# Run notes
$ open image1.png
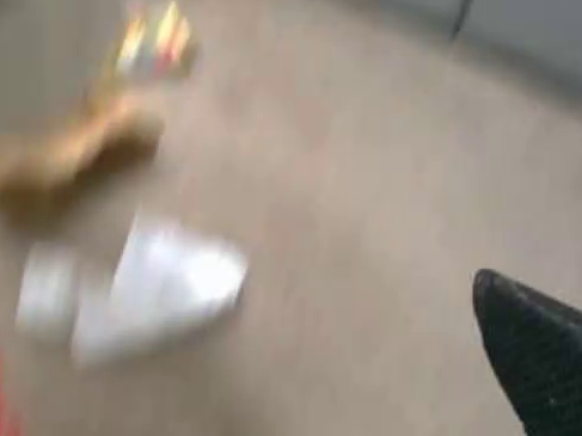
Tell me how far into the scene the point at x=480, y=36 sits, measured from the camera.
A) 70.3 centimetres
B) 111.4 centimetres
B)
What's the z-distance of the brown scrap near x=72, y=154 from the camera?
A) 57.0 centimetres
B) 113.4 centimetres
A)
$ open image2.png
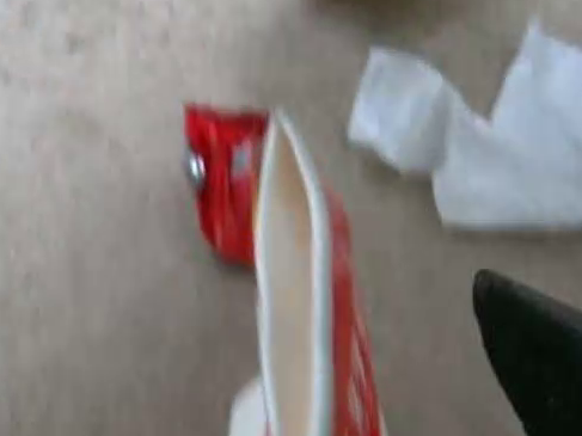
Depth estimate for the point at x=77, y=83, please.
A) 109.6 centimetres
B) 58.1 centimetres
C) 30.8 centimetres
C)
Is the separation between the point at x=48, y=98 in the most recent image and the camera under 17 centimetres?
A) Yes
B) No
B)
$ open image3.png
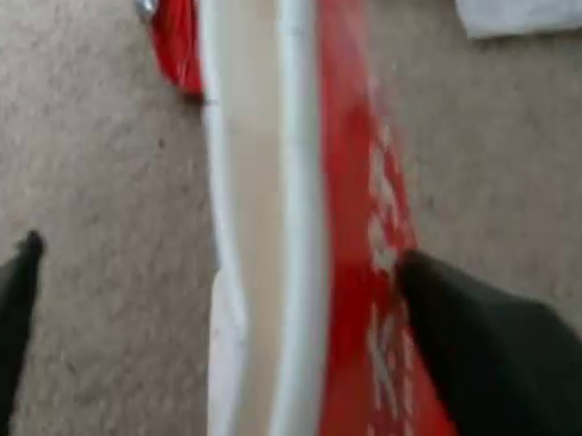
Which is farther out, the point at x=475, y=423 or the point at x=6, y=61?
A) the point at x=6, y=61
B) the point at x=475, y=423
A)
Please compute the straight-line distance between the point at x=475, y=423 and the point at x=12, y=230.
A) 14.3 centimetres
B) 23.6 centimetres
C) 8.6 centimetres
A)
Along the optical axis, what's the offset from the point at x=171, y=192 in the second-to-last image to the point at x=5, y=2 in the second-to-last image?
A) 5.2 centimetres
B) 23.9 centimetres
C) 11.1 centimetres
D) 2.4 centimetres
A)
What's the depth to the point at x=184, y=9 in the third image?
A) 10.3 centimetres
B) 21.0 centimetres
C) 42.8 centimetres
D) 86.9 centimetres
B)
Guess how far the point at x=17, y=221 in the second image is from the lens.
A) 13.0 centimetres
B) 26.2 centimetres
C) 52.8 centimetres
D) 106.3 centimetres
B)
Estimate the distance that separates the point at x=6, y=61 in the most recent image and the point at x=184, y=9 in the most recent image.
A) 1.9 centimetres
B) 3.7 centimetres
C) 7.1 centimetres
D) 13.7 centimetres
C)
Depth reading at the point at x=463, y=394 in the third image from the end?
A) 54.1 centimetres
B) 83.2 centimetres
A)
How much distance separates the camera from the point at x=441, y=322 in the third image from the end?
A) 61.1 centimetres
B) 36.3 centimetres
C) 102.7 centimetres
A)
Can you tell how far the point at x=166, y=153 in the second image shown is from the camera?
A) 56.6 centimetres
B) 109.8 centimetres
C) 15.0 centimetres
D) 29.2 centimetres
D)
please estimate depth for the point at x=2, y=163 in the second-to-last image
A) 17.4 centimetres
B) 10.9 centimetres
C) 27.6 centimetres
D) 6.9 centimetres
C)
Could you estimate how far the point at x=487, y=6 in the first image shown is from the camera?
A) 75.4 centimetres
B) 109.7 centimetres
B)
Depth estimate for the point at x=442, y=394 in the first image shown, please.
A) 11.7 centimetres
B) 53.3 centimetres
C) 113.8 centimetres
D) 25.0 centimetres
B)
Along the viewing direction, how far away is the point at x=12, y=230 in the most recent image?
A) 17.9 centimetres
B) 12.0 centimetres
A)
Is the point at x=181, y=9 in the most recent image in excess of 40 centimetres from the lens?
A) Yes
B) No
B)
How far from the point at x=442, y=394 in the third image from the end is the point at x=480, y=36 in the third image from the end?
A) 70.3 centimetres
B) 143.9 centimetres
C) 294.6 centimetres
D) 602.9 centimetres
A)
